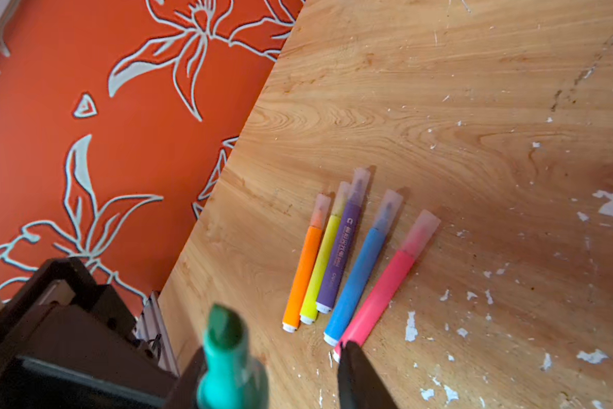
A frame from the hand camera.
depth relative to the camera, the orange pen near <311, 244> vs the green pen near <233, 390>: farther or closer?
farther

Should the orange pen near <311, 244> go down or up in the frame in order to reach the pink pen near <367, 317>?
down

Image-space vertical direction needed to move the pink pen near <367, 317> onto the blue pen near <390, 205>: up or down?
up

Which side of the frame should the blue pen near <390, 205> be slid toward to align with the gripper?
left

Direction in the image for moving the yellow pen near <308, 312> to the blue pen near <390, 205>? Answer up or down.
up

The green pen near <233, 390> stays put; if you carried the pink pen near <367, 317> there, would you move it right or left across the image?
left

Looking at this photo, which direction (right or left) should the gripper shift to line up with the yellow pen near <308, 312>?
right

